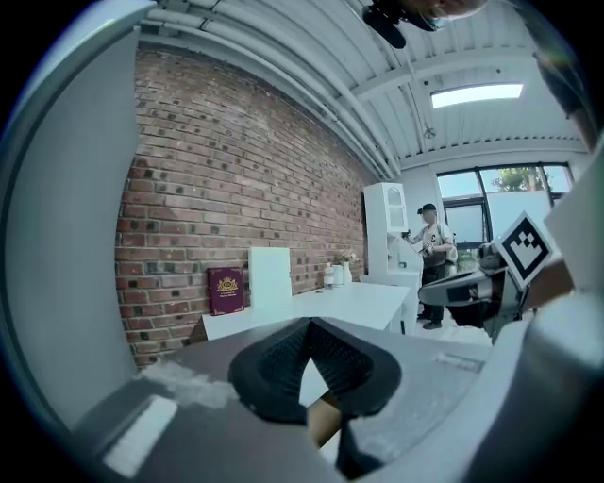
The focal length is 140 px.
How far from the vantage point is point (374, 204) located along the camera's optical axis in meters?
1.68

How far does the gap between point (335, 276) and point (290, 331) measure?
1.08m

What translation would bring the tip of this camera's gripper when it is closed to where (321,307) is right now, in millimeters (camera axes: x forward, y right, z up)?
(610, 70, -273)

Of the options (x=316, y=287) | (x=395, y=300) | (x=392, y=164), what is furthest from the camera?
(x=392, y=164)

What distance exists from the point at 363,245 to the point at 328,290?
1007 mm

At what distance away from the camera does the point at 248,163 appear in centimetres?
74.5

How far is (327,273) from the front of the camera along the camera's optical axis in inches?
42.45

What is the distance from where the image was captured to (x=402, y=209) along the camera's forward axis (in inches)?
59.68

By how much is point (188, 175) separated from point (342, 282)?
1.24 meters

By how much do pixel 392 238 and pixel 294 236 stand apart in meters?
1.86

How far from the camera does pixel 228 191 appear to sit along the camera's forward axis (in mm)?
668

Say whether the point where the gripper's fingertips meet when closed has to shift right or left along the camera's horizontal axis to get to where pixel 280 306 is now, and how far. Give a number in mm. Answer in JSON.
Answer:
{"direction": "left", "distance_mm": 149}

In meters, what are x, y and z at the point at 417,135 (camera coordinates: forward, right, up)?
(1.648, 1.853, 1.854)

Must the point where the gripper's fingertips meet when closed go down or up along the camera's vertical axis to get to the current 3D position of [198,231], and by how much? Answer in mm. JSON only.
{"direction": "up", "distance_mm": 120}

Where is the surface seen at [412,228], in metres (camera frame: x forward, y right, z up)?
(2.311, 2.001, 0.324)

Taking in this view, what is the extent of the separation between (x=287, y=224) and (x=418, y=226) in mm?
2584

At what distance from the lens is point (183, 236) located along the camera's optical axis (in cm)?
51.5

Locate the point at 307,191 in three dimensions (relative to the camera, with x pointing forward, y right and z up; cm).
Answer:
(108.8, 0.4, 43.0)

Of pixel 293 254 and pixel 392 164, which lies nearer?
pixel 293 254

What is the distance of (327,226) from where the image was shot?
1259 millimetres

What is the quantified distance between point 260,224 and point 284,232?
0.594ft

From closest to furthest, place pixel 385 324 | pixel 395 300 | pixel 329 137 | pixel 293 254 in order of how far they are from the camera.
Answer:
pixel 385 324, pixel 395 300, pixel 293 254, pixel 329 137

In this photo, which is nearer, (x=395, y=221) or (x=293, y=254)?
(x=293, y=254)

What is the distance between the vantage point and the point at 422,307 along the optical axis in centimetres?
201.8

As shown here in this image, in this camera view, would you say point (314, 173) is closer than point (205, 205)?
No

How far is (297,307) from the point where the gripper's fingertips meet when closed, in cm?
67.3

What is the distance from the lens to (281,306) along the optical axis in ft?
2.40
